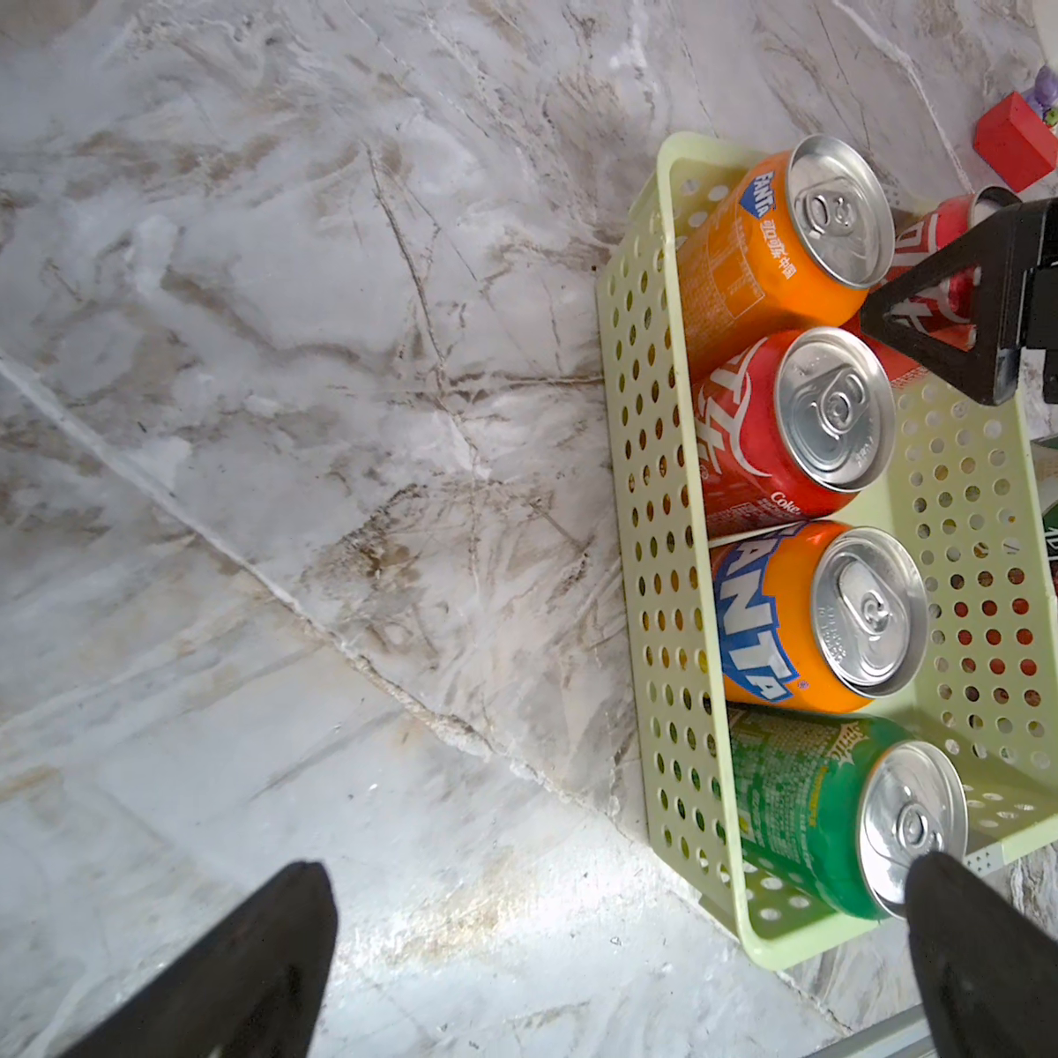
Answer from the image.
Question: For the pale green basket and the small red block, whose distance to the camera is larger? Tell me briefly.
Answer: Farther: the small red block

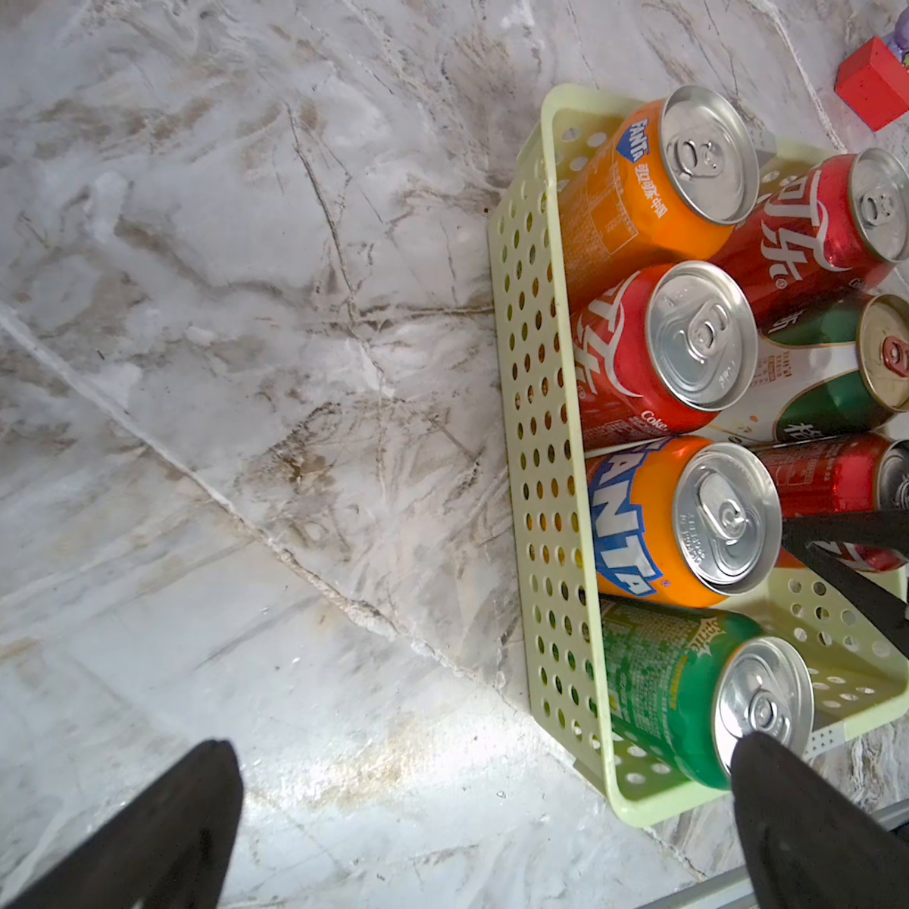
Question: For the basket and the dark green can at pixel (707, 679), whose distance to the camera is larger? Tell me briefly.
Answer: Farther: the basket

